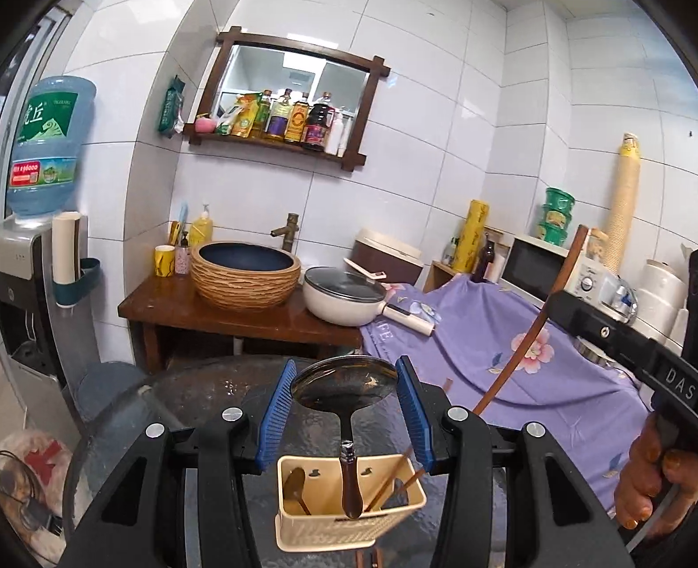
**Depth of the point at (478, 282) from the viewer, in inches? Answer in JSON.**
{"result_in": 41.8}

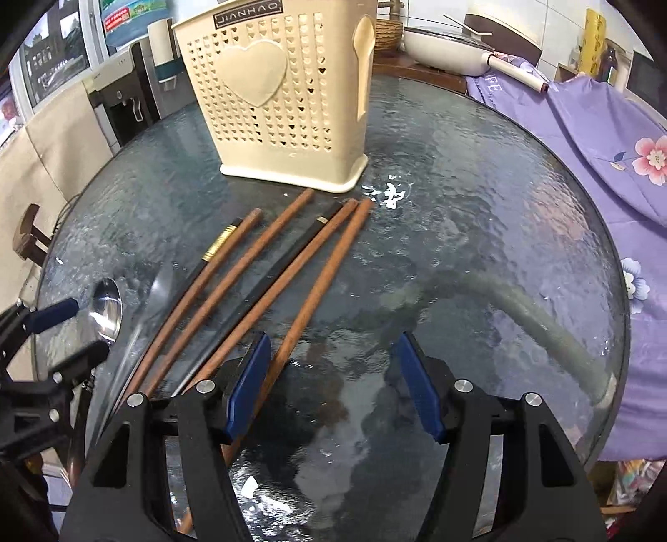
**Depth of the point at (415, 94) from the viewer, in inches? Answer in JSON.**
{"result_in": 14.4}

